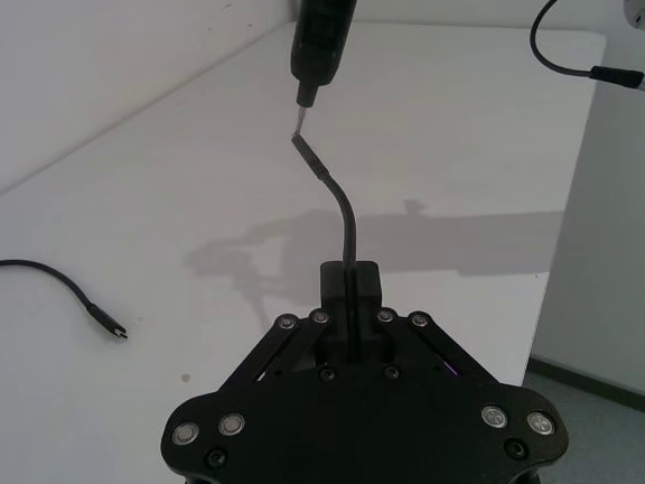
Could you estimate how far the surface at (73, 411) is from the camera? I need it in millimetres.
257 mm
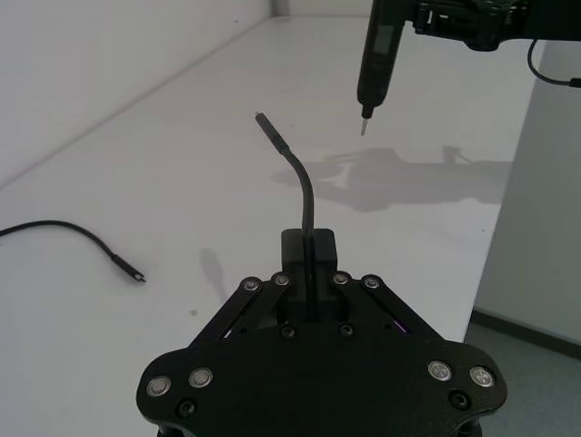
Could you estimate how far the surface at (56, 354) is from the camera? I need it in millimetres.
287 mm
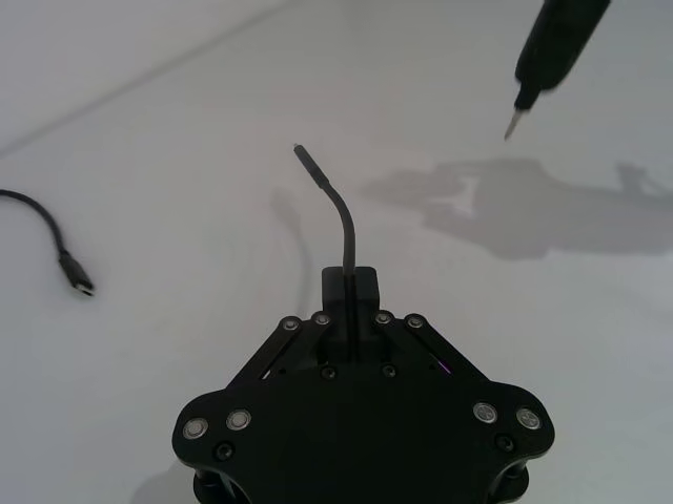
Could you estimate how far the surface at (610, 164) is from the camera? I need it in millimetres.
280 mm
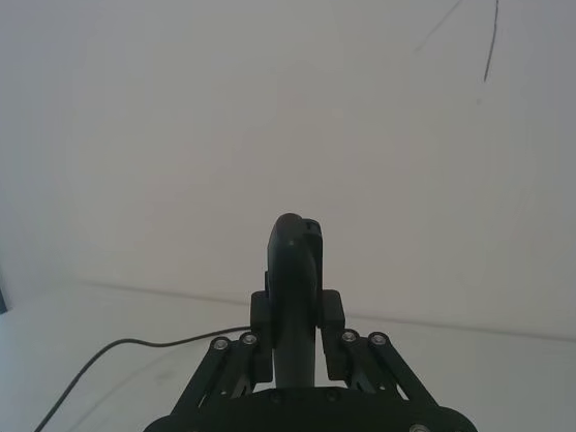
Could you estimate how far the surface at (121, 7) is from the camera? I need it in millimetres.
568 mm
